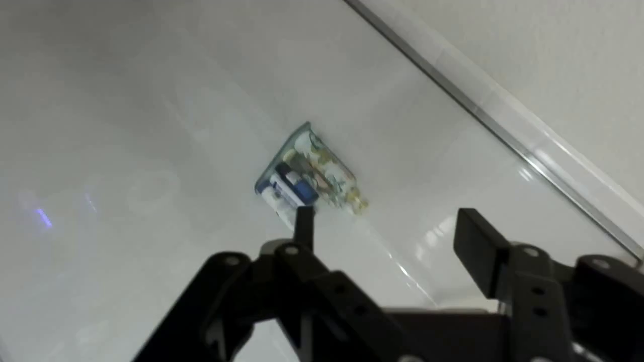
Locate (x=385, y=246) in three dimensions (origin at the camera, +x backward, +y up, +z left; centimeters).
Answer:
(-121.2, -20.9, -20.7)

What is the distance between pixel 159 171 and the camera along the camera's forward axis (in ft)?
4.150

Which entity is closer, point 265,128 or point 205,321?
point 205,321

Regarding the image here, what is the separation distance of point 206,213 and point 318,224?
37.6 cm

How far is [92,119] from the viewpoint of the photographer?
1304 mm

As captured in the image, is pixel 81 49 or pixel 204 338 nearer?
pixel 204 338

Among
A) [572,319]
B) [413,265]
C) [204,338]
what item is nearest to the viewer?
[204,338]

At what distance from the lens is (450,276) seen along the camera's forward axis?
1.082m

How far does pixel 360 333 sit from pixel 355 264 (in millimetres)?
1141

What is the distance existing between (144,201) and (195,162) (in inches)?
8.25

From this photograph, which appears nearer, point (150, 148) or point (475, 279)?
point (475, 279)

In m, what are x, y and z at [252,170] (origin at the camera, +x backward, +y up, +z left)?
(-1.290, 0.043, 0.244)

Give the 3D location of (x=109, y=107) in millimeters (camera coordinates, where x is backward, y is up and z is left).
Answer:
(-1326, 271, 765)

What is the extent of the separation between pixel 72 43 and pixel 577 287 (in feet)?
5.655

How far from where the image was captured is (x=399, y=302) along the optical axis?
1.166 m

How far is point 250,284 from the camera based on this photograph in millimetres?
112

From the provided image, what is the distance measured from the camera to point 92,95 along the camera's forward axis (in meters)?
1.334

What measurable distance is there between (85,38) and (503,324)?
1.714m

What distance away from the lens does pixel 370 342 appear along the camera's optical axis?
0.074 meters

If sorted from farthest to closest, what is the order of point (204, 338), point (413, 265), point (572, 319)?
1. point (413, 265)
2. point (572, 319)
3. point (204, 338)

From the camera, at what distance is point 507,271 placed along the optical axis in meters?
0.116

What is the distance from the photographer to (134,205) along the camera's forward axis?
1.218 meters
